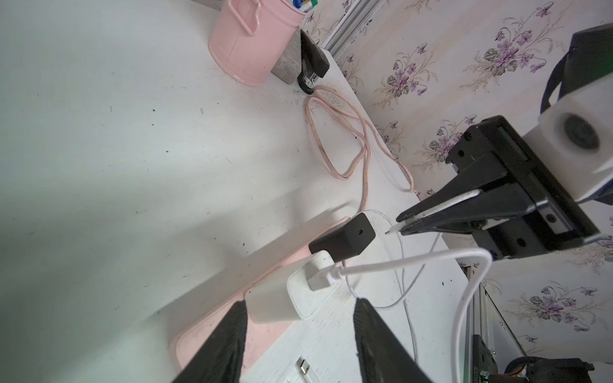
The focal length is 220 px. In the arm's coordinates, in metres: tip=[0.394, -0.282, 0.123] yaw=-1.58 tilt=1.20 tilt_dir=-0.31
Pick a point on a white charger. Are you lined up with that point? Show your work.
White charger: pixel (282, 298)
Going straight down, the gripper lands at: (216, 330)
Error right in the image ~ 0.011 m
Error up in the image ~ 0.011 m
Image right, in the arm's axes = (cos(yaw), sin(yaw)) = (cos(-1.58), sin(-1.58)) = (-0.009, -1.000)
Image up, in the arm's axes = (-sin(yaw), cos(yaw)) = (1.000, -0.009)
Move = error right * image right + error up * image up = 0.011 * (-0.009, -1.000) + 0.011 * (1.000, -0.009) = (0.011, -0.011) m
New position = tip + move = (0.394, -0.282) + (0.011, -0.011) = (0.405, -0.293) m
Distance to move = sqrt(0.011**2 + (-0.011)**2) = 0.016 m
Lined up (within 0.02 m)? 0.016 < 0.02, so yes
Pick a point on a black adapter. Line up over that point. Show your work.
Black adapter: pixel (341, 238)
Going straight down, the gripper lands at: (216, 330)
Error right in the image ~ 0.074 m
Error up in the image ~ 0.066 m
Image right, in the arm's axes = (cos(yaw), sin(yaw)) = (cos(-1.58), sin(-1.58)) = (-0.009, -1.000)
Image up, in the arm's axes = (-sin(yaw), cos(yaw)) = (1.000, -0.009)
Move = error right * image right + error up * image up = 0.074 * (-0.009, -1.000) + 0.066 * (1.000, -0.009) = (0.065, -0.075) m
New position = tip + move = (0.394, -0.282) + (0.065, -0.075) = (0.459, -0.357) m
Distance to move = sqrt(0.065**2 + (-0.075)**2) = 0.099 m
Lined up already (within 0.02 m)? 0.099 >= 0.02, so no
